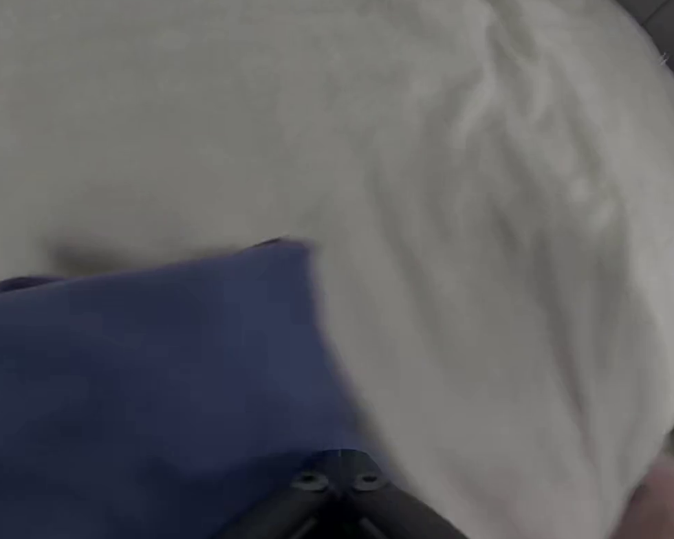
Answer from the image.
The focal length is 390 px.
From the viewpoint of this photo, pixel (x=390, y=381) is 13.8 cm away.
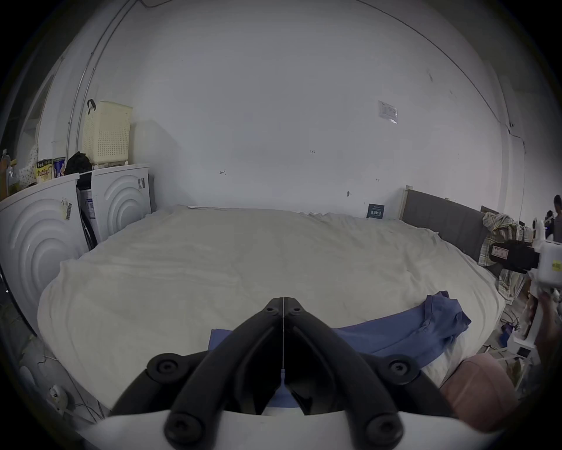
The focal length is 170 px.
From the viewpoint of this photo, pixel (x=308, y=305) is 37.2 cm away.
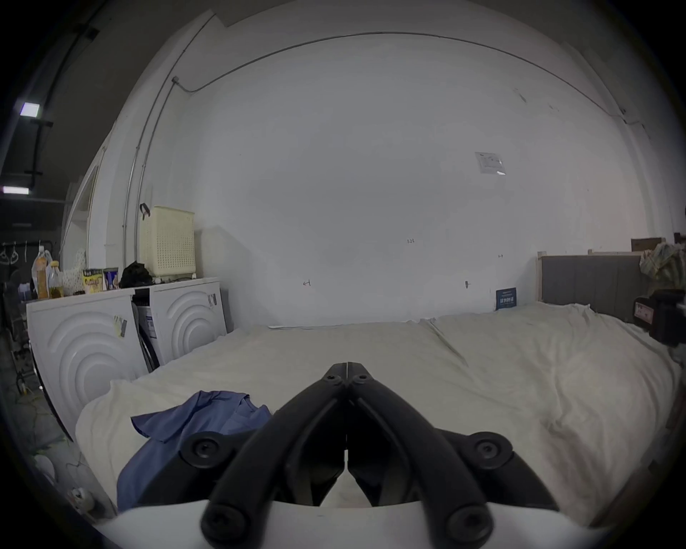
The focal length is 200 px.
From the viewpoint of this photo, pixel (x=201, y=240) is 135.4 cm away.
